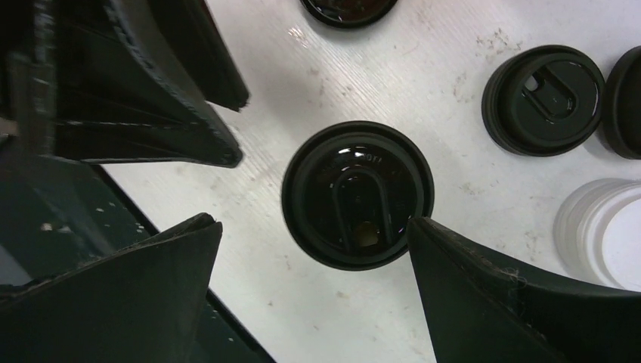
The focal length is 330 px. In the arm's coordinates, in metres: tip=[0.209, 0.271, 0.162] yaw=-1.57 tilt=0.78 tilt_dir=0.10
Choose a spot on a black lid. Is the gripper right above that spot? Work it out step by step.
Black lid: pixel (357, 184)
Where the gripper would land: (318, 207)
Error right in the image ≈ 0.021 m
Error up in the image ≈ 0.013 m
Image right, in the arm's axes = (cos(yaw), sin(yaw)) = (cos(-1.57), sin(-1.57)) = (0.001, -1.000)
Image up, in the arm's axes = (-sin(yaw), cos(yaw)) = (1.000, 0.001)
Move = error right * image right + error up * image up = 0.021 * (0.001, -1.000) + 0.013 * (1.000, 0.001) = (0.013, -0.021) m
New position = tip + move = (0.209, 0.271) + (0.013, -0.021) = (0.222, 0.250) m
Length of the move = sqrt(0.013^2 + (-0.021)^2) = 0.025 m
Lined up (within 0.02 m)? 0.025 >= 0.02, so no
